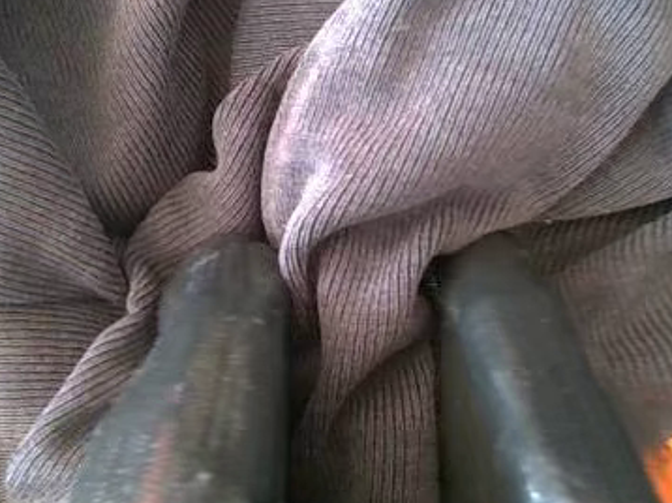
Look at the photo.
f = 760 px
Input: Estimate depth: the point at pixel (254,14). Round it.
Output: 9 cm
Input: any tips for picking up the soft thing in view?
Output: Pinch a raised fold, lift slowly.
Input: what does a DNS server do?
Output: It translates domain names into IP addresses so computers can find each other on a network.
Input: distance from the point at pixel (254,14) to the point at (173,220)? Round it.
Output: 3 cm
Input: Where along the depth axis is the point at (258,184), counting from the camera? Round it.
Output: 9 cm
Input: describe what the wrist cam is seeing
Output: A ribbed, greyish-brown piece of fabric fills most of the view, bunched up in loose folds. Two dark, worn-looking gripper fingers reach in from the bottom edge, with part of the cloth lying between them. A bit of bright orange shows at the lower right edge.
